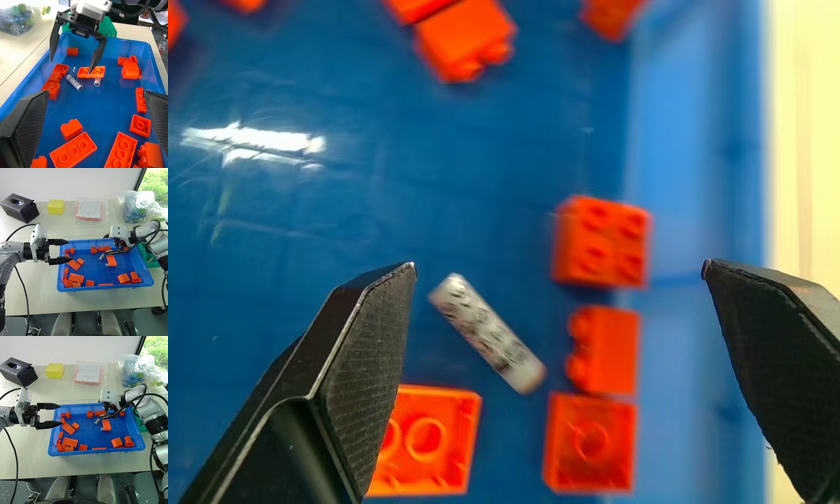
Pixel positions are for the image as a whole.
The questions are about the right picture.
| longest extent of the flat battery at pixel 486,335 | 48 mm |
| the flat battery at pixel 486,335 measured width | 13 mm |
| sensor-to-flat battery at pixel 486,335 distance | 139 mm |
